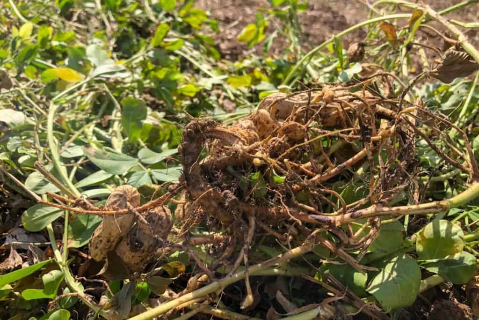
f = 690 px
[request] How long is the ridged peanut pod near (114, 222) (inches)? Just the number.
[reply] 1.8
[request] Estimate the ridged peanut pod near (114, 222)'s real width, not how big it looks in the image. I need it in inches. Just the number.
[reply] 0.6
[request] The green leaf near (396, 282) — how wide is it in reality (inches)? Just the number.
[reply] 1.1
